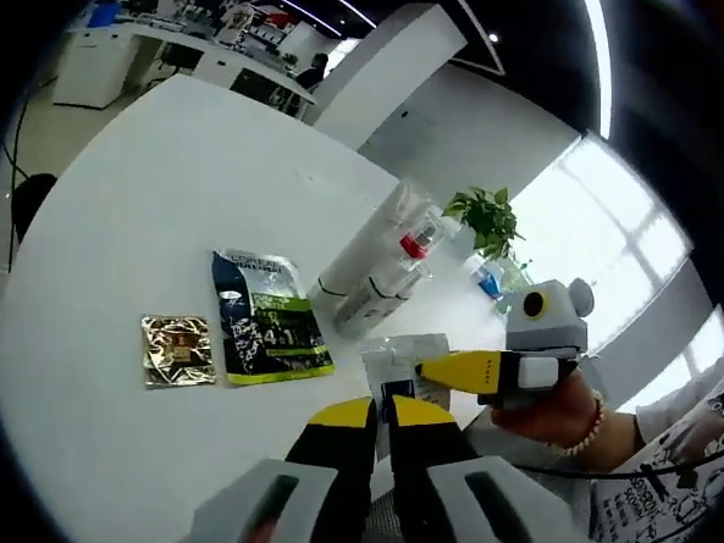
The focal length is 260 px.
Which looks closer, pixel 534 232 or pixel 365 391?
pixel 365 391

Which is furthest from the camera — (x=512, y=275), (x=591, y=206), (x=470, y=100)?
(x=470, y=100)

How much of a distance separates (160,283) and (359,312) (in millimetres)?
213

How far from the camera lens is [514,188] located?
2161 mm

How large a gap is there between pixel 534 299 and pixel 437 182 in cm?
279.5

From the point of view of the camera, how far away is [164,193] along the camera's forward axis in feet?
0.817

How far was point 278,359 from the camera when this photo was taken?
22.3cm

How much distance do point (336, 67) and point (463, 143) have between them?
1.721 metres

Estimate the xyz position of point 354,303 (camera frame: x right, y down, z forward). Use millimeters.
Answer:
(-8, 35, 282)

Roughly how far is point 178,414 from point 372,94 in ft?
9.528

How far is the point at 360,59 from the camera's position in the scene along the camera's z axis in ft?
6.607

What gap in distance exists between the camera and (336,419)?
0.259 ft

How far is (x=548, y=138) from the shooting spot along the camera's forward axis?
1.905 m

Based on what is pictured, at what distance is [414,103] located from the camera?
2.956m

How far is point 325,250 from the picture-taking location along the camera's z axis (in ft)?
1.348

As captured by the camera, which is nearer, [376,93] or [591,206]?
[591,206]

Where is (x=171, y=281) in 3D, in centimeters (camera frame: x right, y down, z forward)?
(-18.3, 0.8, 19.8)

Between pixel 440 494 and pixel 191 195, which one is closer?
pixel 440 494

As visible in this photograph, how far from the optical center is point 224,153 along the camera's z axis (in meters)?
0.402

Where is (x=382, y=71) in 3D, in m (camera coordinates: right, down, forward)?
(0.173, -2.052, 2.049)

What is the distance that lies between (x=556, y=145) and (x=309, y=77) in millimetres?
2945

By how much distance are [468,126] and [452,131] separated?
0.208 metres

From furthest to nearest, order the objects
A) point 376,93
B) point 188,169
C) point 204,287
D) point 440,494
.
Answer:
point 376,93 → point 188,169 → point 204,287 → point 440,494
